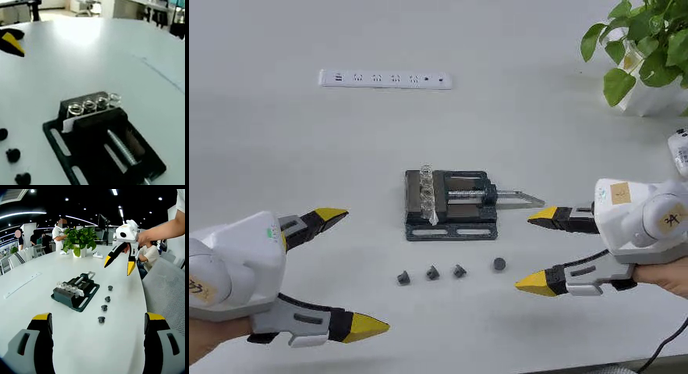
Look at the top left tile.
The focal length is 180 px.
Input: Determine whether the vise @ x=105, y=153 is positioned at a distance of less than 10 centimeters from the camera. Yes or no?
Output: No
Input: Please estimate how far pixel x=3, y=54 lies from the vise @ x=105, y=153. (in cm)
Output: 38.9 centimeters
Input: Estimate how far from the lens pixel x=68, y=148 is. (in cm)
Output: 24.3 centimeters
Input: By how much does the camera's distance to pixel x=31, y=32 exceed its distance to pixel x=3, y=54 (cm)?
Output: 17.4 centimeters
